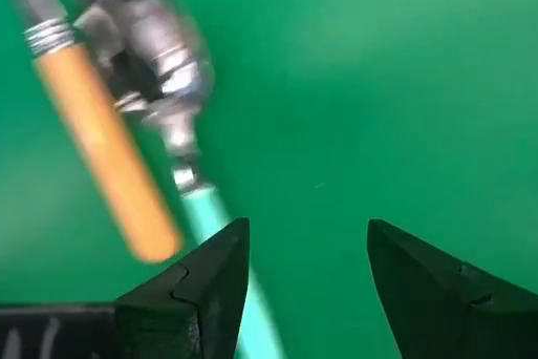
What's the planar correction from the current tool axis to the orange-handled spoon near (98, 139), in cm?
8.0 left, then 2.3 up
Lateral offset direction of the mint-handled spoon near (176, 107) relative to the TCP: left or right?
left
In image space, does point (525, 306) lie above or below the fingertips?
Below.
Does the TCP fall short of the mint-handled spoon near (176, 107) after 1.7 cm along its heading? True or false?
True.
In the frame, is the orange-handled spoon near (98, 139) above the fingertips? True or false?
True.
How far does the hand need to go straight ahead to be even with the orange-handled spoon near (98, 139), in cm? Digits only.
3.1
